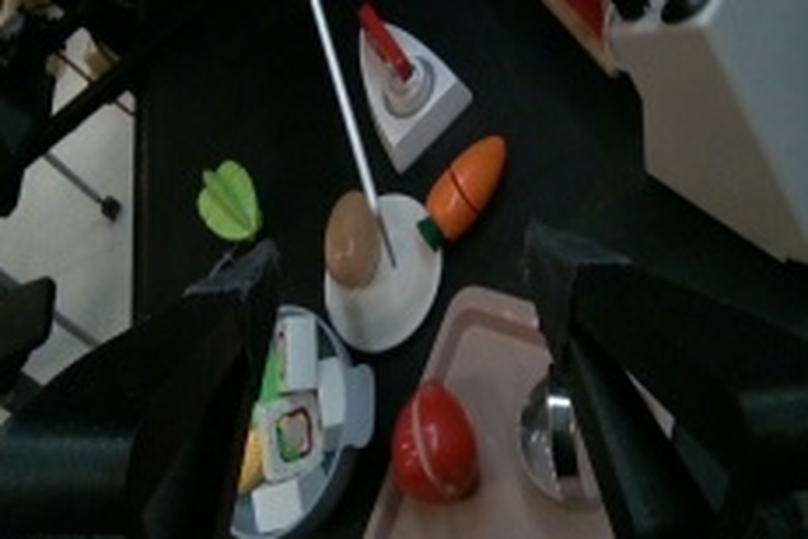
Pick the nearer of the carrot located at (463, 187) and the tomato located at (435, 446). tomato
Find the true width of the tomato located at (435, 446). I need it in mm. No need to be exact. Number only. 48
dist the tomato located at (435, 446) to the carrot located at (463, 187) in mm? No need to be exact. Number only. 142
